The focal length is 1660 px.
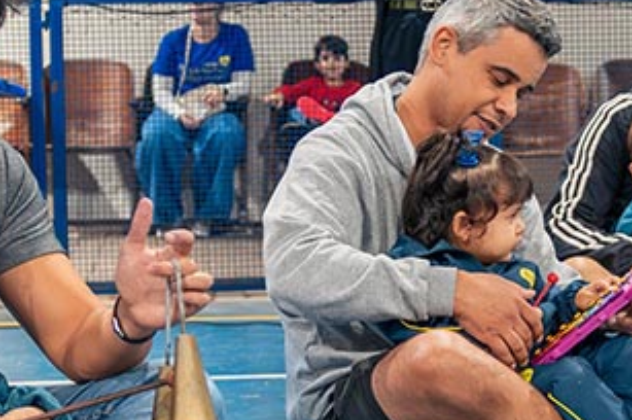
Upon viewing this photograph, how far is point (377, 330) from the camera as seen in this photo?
136 inches

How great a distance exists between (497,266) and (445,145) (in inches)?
11.2

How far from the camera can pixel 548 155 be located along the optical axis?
704 centimetres

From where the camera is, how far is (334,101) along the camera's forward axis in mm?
7017

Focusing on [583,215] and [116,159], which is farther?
[116,159]

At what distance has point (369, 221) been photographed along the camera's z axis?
140 inches

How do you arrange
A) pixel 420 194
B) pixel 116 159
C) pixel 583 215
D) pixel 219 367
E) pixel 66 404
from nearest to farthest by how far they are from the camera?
pixel 66 404
pixel 420 194
pixel 583 215
pixel 219 367
pixel 116 159

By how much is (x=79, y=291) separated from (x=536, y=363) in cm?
102

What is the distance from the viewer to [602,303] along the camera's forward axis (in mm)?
3360

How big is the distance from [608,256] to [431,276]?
121 centimetres

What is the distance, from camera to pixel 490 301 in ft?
10.6

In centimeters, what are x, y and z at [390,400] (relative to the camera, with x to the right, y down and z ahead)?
(15, 38, 332)

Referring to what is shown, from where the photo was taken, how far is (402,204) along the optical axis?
3533 millimetres

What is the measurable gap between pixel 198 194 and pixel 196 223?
0.13 metres

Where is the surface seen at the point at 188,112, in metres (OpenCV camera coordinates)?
(-0.54, -0.42, 7.03)

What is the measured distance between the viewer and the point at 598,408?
132 inches

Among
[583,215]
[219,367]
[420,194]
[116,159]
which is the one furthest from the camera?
[116,159]

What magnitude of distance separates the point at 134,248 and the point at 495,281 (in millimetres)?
901

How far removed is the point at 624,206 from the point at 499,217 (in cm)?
130

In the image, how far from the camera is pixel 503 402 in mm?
3235

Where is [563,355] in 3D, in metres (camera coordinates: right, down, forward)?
(0.51, 0.30, 3.43)

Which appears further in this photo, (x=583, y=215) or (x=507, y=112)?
(x=583, y=215)

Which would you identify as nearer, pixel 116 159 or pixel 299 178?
pixel 299 178
